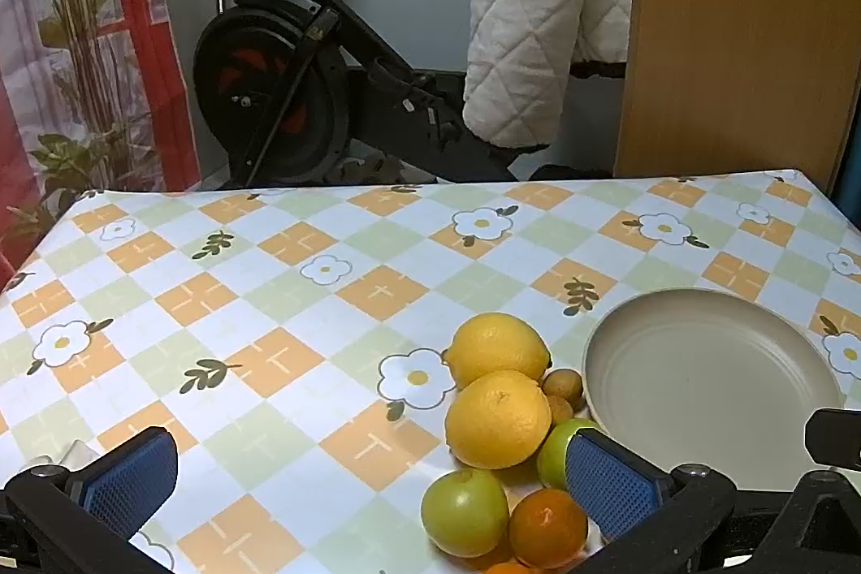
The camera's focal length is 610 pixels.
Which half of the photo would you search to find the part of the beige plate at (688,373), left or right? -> right
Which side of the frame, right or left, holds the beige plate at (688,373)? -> right
